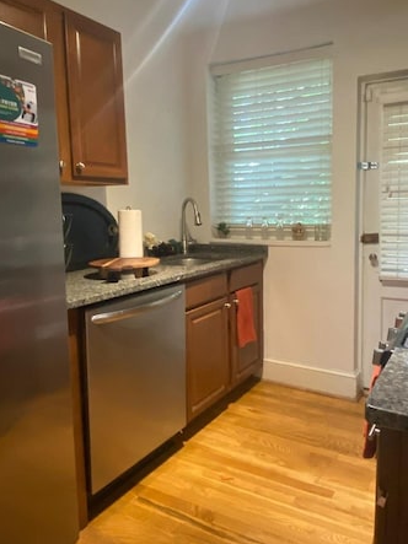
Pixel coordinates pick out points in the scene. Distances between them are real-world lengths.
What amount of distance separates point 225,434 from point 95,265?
4.08 feet

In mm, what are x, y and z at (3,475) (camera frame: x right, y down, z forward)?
(-604, 622, 1434)

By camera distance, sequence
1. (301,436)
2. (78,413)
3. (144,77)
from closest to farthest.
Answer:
1. (78,413)
2. (301,436)
3. (144,77)

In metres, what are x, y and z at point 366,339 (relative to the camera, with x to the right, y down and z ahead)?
(1.14, 0.45, 2.81)

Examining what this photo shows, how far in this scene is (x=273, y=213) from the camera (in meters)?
3.05

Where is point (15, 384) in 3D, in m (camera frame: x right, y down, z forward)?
(-0.58, 0.35, 1.43)

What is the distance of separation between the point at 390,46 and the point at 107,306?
225 centimetres

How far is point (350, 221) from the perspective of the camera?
268 cm

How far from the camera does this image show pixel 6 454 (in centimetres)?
144

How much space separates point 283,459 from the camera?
2246 millimetres

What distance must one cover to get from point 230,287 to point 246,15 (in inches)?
74.2

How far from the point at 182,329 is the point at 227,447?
2.35 feet

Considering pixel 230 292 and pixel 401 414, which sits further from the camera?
pixel 230 292

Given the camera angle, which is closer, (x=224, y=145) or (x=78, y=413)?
(x=78, y=413)

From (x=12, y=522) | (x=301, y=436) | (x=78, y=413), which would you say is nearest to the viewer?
(x=12, y=522)

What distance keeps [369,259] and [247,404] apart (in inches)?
50.2

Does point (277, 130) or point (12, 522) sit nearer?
point (12, 522)

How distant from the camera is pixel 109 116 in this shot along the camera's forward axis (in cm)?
225

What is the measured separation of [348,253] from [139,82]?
1.83 meters

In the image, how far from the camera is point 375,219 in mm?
2668

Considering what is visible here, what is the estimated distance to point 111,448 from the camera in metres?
1.96

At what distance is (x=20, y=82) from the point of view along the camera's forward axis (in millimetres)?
1335

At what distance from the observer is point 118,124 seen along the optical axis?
2.31m
